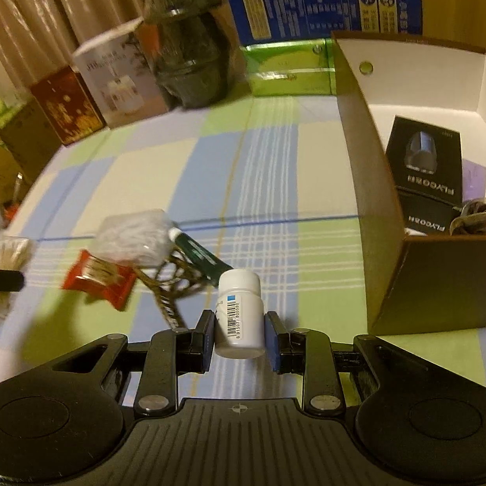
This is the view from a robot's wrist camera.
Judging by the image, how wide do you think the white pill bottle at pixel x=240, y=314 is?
about 0.9 in

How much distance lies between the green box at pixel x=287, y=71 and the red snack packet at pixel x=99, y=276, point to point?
about 15.2 in

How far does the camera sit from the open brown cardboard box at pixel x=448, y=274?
about 4.5 in

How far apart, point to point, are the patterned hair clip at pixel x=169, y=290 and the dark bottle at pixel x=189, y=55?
about 14.0 in

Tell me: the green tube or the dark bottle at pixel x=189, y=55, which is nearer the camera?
the green tube

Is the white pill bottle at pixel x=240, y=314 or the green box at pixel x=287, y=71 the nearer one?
the white pill bottle

